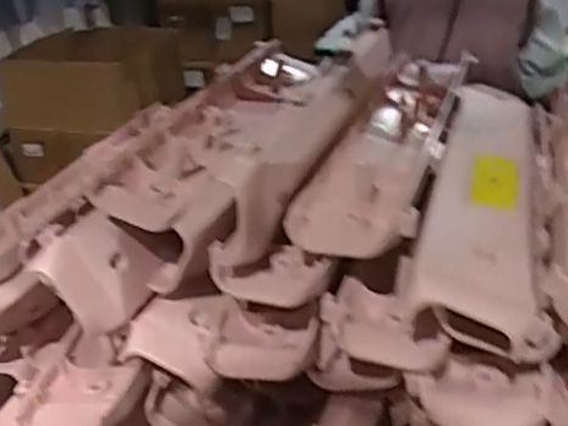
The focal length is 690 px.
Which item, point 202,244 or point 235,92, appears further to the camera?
point 235,92

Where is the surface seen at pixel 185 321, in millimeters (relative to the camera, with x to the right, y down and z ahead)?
(-49, 54, 342)

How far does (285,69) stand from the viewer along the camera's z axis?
0.533 meters

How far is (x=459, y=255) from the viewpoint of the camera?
0.292 m

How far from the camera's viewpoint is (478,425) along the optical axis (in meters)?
0.282

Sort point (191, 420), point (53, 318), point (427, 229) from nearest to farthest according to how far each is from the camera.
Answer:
point (427, 229) < point (191, 420) < point (53, 318)

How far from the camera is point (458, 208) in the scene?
1.081ft

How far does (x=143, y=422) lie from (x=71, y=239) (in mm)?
104

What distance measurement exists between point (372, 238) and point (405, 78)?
244 millimetres

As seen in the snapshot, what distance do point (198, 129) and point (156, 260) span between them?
3.68 inches

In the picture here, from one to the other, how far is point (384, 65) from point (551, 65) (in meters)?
1.135

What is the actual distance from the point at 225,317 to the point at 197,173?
0.280 feet

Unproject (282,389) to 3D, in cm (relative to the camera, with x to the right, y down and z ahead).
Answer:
(-0.1, 9.5, 37.0)

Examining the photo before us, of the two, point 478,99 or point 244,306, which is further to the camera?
point 478,99

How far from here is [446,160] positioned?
0.369m

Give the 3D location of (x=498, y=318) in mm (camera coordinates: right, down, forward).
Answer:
(82, 41, 268)

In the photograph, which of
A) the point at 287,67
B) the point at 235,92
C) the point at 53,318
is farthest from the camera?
the point at 287,67

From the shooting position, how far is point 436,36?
1486 millimetres

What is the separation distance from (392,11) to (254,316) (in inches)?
50.57

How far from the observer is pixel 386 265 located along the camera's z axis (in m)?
0.323

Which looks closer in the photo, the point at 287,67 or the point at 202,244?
the point at 202,244

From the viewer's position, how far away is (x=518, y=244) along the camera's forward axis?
305mm

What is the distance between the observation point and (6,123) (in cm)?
228.3
